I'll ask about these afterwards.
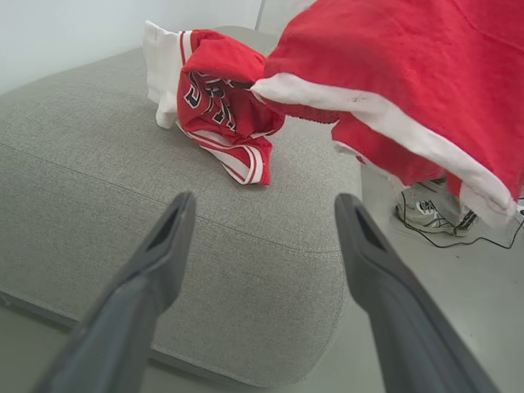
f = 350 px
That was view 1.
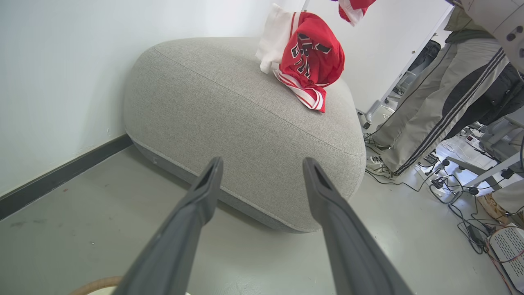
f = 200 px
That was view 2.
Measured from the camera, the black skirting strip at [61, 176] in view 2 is 43 cm away.
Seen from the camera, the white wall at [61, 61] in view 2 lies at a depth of 32 cm.
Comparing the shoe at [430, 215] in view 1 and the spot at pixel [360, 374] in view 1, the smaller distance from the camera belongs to the spot at pixel [360, 374] in view 1.
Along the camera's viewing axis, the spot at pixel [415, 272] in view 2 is 69 cm out.
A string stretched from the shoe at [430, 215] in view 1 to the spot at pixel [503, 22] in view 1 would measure 102 cm.
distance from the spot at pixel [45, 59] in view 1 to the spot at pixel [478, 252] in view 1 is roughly 129 cm
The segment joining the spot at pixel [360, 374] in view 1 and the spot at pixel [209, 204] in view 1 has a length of 49 cm.
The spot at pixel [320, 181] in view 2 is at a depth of 10 cm.
